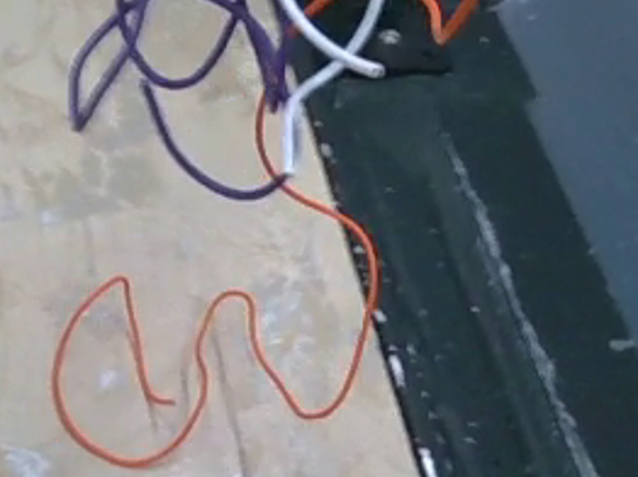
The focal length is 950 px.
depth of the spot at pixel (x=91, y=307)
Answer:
roughly 350 mm
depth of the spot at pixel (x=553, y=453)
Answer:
roughly 362 mm
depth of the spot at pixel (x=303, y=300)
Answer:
roughly 381 mm
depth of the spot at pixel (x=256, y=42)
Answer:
roughly 468 mm
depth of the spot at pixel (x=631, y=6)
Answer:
roughly 577 mm
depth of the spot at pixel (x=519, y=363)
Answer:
roughly 385 mm
